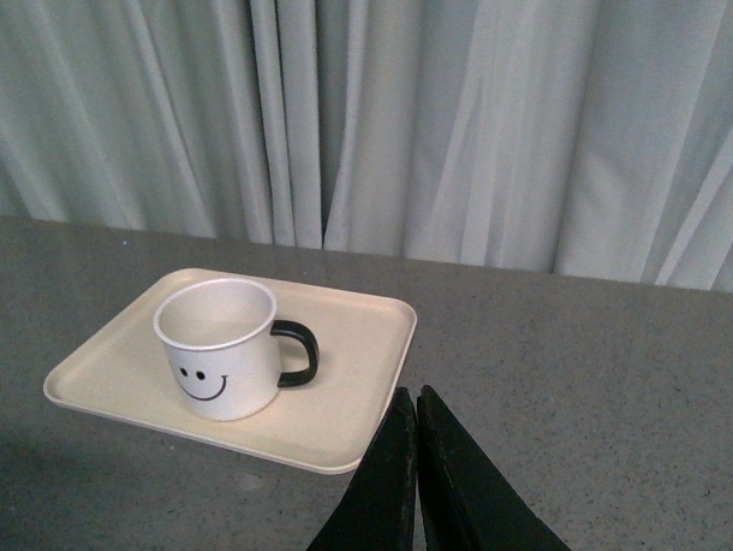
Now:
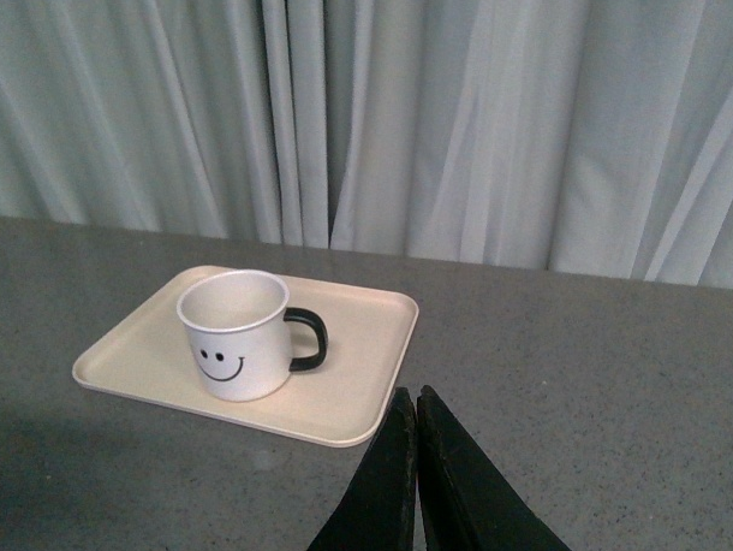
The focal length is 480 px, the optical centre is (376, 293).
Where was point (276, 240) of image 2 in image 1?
[267, 239]
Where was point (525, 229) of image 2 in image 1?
[529, 229]
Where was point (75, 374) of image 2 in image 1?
[46, 391]
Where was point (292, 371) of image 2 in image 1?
[281, 387]
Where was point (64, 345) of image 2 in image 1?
[37, 357]
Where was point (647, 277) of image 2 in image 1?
[658, 281]
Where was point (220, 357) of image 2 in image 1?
[201, 376]
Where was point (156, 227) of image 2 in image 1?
[140, 226]
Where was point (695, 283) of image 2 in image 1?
[708, 287]
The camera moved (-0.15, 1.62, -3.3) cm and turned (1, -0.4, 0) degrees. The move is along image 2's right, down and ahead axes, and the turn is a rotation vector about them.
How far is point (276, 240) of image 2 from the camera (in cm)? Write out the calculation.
Match in image 1: (267, 239)
Lens distortion: small
With the camera's turn undone = (267, 239) rotated by (-1, 0.4, 0) degrees = (271, 248)
Shift in y = 248 - 240 = 8 px, too small to triangulate
Estimated depth ≈ 71.2 cm
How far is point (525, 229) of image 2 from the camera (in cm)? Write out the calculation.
Match in image 1: (529, 229)
Lens distortion: small
With the camera's turn undone = (529, 229) rotated by (-1, 0.4, 0) degrees = (532, 237)
Shift in y = 237 - 229 = 8 px, too small to triangulate
Estimated depth ≈ 62.9 cm
